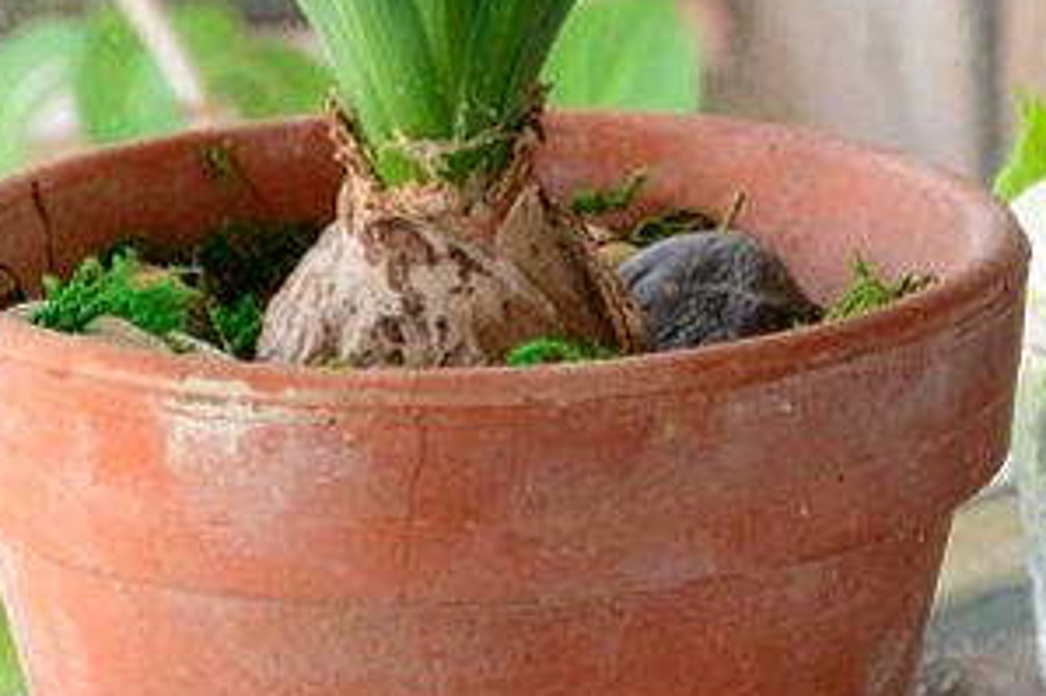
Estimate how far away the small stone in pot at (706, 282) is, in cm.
132.2
